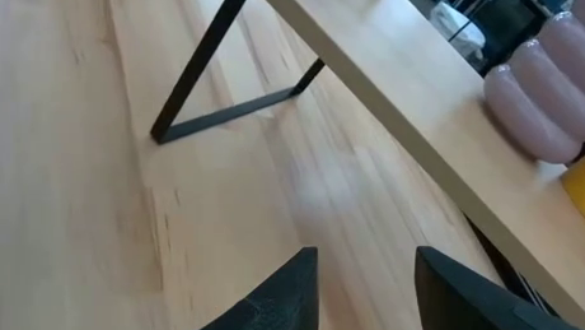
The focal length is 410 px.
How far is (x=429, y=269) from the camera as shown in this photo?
89mm

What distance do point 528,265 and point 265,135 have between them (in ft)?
0.810

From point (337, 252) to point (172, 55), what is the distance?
0.737 feet

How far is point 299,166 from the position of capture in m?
0.380

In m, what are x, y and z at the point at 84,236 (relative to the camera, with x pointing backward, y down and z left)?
(-0.236, 0.040, 0.114)

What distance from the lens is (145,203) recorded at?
0.269 meters

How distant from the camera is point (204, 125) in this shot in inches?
13.45

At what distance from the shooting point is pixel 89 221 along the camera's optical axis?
243mm

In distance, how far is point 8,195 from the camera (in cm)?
22.9

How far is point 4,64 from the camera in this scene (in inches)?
11.08

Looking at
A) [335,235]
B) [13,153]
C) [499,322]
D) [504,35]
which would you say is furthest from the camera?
[504,35]

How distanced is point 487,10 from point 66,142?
3.310 meters

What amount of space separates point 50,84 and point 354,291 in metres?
0.258

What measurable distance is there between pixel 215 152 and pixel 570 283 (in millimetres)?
255

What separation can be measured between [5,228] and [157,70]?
18.0 cm

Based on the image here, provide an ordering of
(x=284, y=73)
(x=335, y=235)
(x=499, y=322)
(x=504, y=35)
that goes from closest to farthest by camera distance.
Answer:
(x=499, y=322), (x=335, y=235), (x=284, y=73), (x=504, y=35)

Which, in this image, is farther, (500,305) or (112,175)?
(112,175)

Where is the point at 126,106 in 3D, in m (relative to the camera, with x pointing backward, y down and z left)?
(-0.314, -0.042, 0.119)

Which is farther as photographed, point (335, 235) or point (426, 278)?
point (335, 235)

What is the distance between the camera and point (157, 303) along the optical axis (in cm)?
23.2

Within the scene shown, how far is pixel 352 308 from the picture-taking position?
305 millimetres

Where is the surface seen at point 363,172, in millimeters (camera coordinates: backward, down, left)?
(-431, 9, -75)

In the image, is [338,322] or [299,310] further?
[338,322]
